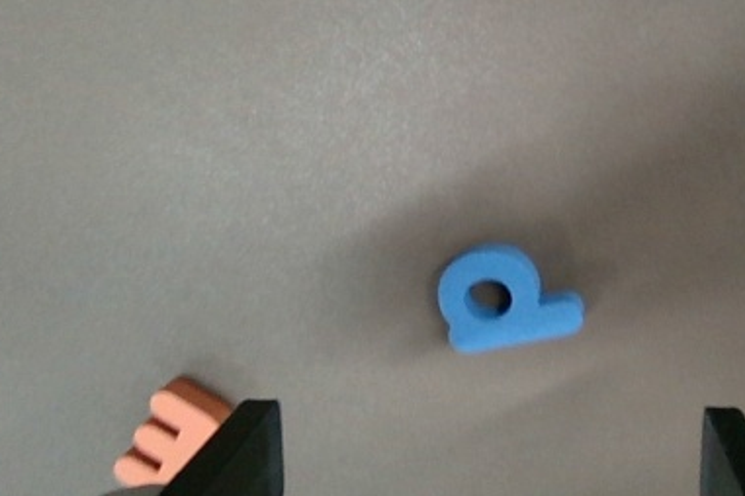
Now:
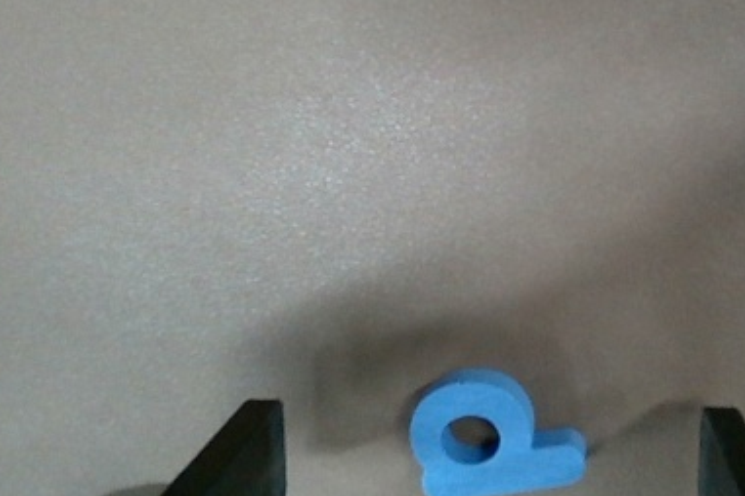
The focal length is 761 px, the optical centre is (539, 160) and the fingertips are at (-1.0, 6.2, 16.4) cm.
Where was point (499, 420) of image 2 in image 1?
[511, 283]
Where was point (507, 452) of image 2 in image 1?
[518, 309]
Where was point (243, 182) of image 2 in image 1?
[291, 95]
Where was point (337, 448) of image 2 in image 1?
[375, 315]
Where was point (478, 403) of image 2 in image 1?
[493, 269]
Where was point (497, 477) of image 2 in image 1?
[510, 330]
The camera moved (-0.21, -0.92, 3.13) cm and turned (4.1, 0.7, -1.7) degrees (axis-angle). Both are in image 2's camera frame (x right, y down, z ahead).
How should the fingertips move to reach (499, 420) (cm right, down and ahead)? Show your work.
Match in image 1: (511, 283)
Lens distortion: small
With the camera's turn undone = (511, 283) rotated by (-4.1, -0.7, 1.7) degrees = (497, 339)
Shift in y = 339 - 420 = -81 px
Pixels from centre = 339 - 160 = 179 px
Depth = (focal length × move down - pixels from centre × move ahead) / shift = (761 × (-0.92) - 179 × 3.13) / (-81) = (-700.12 - 560.27) / (-81) = -1260.39 / (-81) = 15.6 cm
Right of the camera = (x - centre x) × depth / focal length = (499 - 539) × 15.6 / 761 = -0.8 cm
Down from the camera = (y - centre y) × depth / focal length = (420 - 160) × 15.6 / 761 = 5.3 cm
From the fingertips = (right, down, depth) - fingertips = (-0.8, 5.3, 15.6) - (-1.0, 6.2, 16.4) = (0.2, -0.9, -0.8) cm
Between the fingers? yes
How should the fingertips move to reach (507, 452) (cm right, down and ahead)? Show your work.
Match in image 1: (518, 309)
Lens distortion: small
With the camera's turn undone = (518, 309) rotated by (-4.1, -0.7, 1.7) degrees = (503, 366)
Shift in y = 366 - 452 = -86 px
Pixels from centre = 366 - 160 = 206 px
Depth = (focal length × move down - pixels from centre × move ahead) / shift = (761 × (-0.92) - 206 × 3.13) / (-86) = (-700.12 - 644.78) / (-86) = -1344.9 / (-86) = 15.6 cm
Right of the camera = (x - centre x) × depth / focal length = (507 - 539) × 15.6 / 761 = -0.7 cm
Down from the camera = (y - centre y) × depth / focal length = (452 - 160) × 15.6 / 761 = 6.0 cm
From the fingertips = (right, down, depth) - fingertips = (-0.7, 6.0, 15.6) - (-1.0, 6.2, 16.4) = (0.3, -0.2, -0.8) cm
Between the fingers? yes
